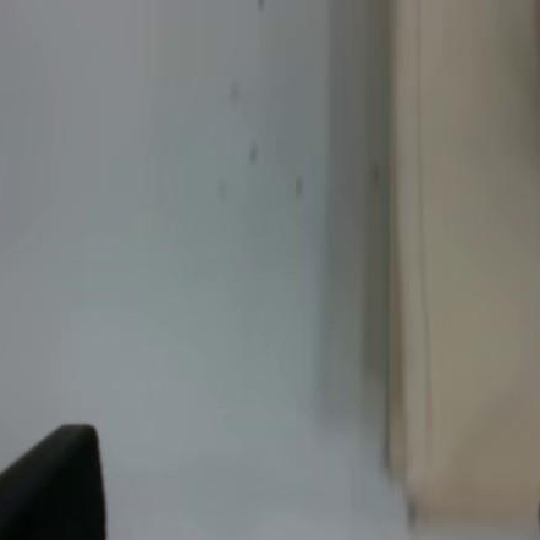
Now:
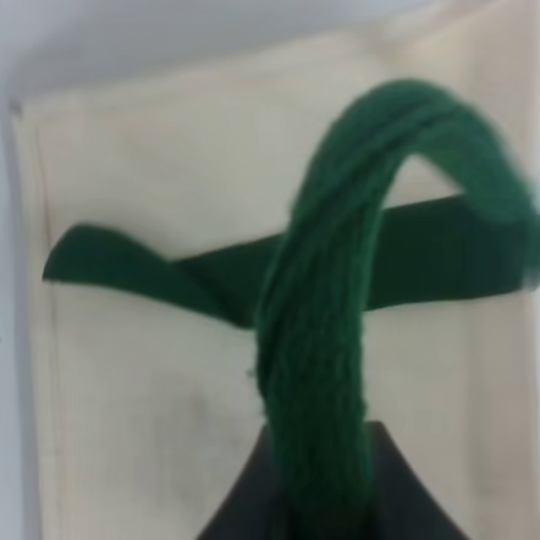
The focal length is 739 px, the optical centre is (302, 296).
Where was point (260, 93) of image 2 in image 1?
out of view
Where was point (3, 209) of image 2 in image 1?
out of view
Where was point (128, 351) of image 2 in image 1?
out of view
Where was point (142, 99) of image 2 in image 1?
out of view
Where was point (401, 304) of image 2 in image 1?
out of view
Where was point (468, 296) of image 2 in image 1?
out of view
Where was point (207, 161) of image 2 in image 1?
out of view
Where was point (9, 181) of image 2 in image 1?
out of view
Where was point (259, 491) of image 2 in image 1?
on the gripper
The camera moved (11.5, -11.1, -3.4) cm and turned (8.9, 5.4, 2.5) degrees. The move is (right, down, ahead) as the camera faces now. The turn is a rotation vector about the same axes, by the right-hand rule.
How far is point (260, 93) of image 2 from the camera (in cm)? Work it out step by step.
Same point in image 1: out of view, so can't triangulate
Estimated depth ≈ 36.3 cm
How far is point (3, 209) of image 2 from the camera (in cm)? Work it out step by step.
Same point in image 1: out of view, so can't triangulate
Estimated depth ≈ 36.2 cm
